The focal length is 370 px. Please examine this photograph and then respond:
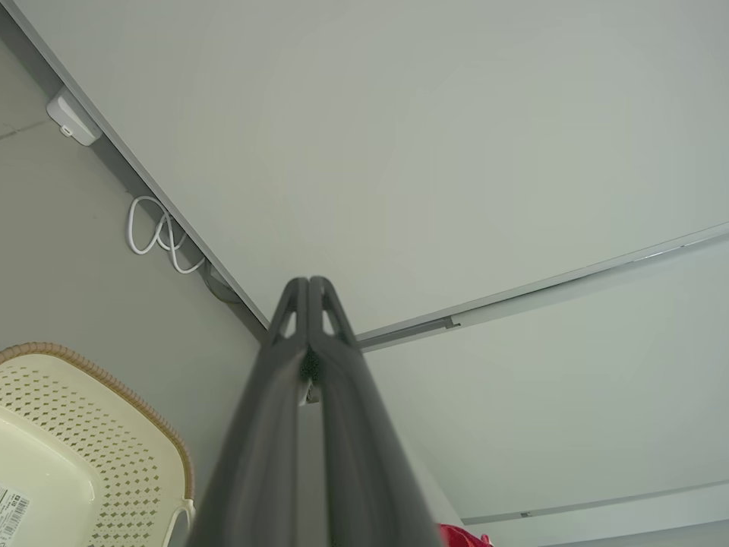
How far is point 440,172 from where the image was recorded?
69.1 cm

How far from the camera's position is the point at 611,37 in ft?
1.87

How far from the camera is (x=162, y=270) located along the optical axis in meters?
0.73

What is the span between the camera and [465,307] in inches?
35.44

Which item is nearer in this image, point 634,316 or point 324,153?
point 324,153

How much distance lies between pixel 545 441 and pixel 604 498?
1.661 feet

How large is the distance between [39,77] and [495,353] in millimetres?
1154

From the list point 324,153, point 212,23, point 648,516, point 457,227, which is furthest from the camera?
point 648,516

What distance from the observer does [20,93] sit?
0.53 metres

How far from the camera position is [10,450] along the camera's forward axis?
0.38 m

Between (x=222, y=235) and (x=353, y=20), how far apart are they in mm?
464

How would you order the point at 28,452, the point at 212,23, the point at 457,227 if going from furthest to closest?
the point at 457,227
the point at 212,23
the point at 28,452

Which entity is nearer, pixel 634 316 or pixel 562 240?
pixel 562 240

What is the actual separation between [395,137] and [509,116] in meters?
0.19

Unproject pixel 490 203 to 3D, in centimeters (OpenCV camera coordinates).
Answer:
(23.9, -13.4, 73.7)

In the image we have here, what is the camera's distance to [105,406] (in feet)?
1.32

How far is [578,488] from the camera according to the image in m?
1.42

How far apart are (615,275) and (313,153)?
2.264ft

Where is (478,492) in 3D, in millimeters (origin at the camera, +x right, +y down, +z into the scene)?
(422, 822, 1458)

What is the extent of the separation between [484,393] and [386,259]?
541 millimetres

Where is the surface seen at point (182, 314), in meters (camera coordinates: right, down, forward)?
(-0.382, 0.086, 0.744)

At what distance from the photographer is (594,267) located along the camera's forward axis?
832 mm

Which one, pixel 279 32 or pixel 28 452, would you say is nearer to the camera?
pixel 28 452
